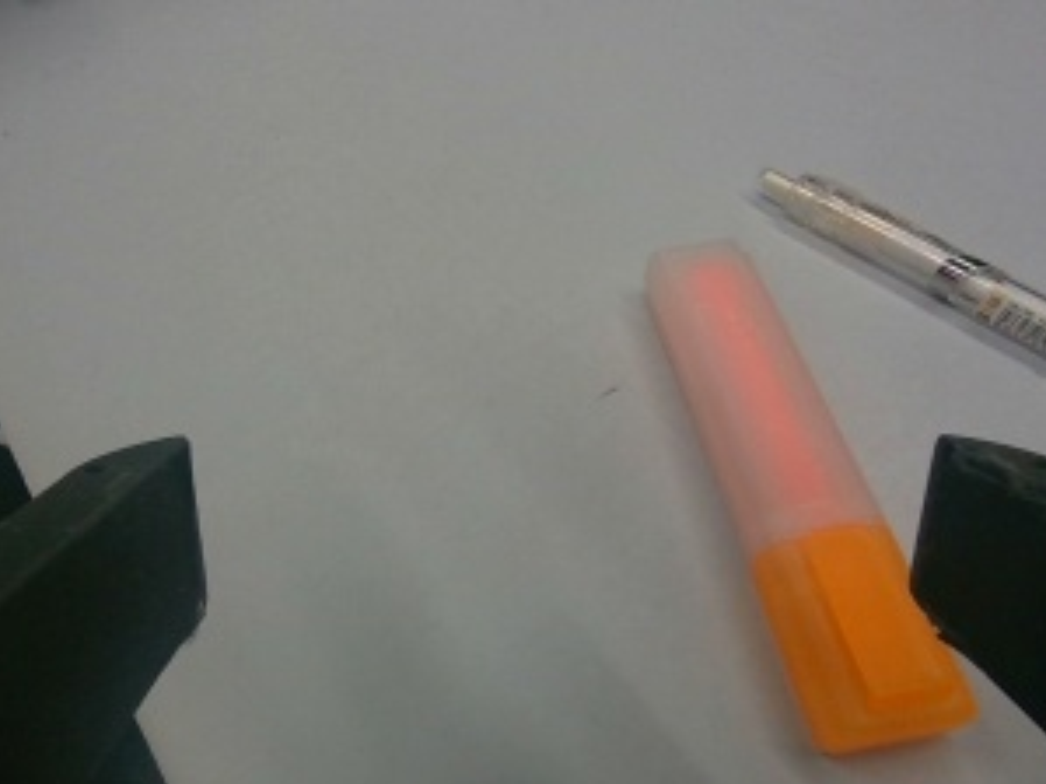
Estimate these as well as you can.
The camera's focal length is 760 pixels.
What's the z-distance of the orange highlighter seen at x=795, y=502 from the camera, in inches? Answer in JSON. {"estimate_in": 5.8}
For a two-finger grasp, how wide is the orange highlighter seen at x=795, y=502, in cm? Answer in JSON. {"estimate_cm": 2.6}
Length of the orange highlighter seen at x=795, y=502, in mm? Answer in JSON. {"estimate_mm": 115}
